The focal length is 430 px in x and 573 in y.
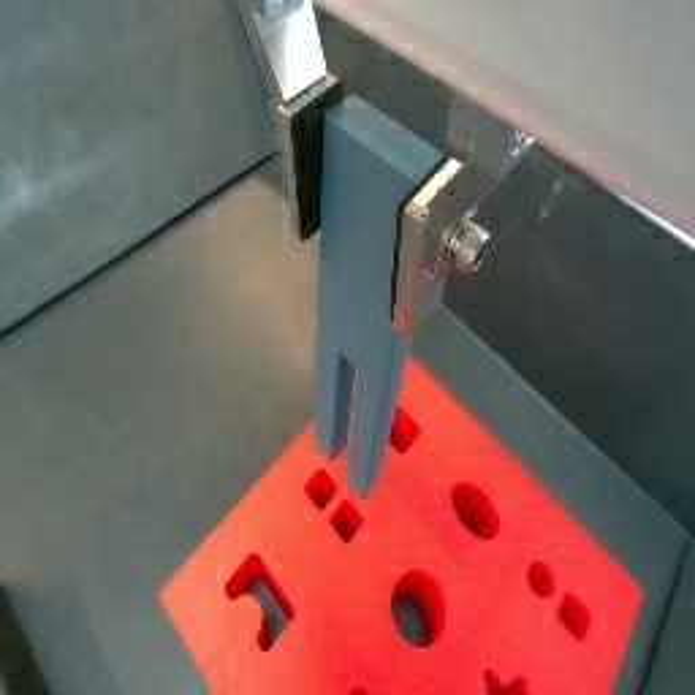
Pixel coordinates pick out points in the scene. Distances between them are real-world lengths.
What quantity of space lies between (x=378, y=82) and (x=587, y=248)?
0.248 meters

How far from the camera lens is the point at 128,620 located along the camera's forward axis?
299mm

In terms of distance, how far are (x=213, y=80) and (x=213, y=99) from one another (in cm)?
1.7

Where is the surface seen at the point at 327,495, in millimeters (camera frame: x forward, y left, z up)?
(323, 10, -85)

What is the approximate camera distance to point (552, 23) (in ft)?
0.210

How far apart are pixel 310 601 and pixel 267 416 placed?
0.144 metres

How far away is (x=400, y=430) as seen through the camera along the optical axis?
355 mm

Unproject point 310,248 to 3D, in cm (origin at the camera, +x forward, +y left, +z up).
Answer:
(48.4, 3.3, 8.5)

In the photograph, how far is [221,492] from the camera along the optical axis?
34.7 centimetres

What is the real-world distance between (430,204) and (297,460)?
0.754 ft

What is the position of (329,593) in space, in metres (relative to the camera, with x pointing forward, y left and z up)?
(0.271, 0.006, -0.119)

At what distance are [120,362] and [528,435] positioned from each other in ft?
1.263

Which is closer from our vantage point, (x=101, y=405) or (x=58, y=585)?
(x=58, y=585)

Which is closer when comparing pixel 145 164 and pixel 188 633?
pixel 188 633

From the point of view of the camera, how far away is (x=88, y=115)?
0.435 metres

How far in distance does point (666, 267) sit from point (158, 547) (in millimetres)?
418

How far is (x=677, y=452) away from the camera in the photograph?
34.8 cm

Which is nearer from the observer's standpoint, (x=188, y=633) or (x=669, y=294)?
(x=188, y=633)

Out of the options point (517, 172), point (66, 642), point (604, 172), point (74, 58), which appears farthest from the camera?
point (74, 58)

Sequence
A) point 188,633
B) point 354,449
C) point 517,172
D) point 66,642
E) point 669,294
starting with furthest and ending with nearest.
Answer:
point 517,172 → point 669,294 → point 66,642 → point 188,633 → point 354,449

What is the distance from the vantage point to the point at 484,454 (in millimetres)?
325

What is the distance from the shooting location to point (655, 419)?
0.352 meters

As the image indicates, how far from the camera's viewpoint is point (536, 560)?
0.291 m
